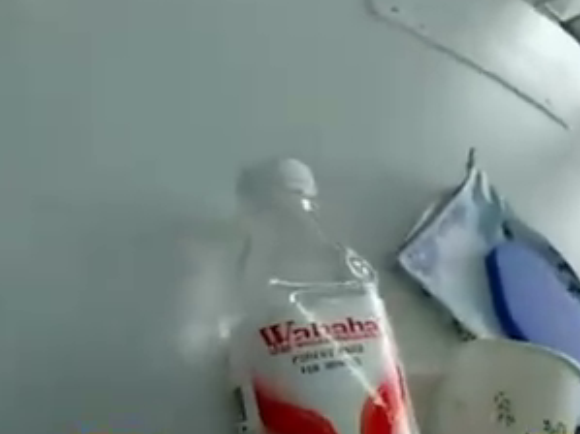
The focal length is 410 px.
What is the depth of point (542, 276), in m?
0.25
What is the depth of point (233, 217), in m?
0.19
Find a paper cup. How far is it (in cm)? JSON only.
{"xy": [509, 388], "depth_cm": 14.1}
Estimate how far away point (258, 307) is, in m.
0.12
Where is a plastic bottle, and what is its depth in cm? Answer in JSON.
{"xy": [326, 427], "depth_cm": 10.6}
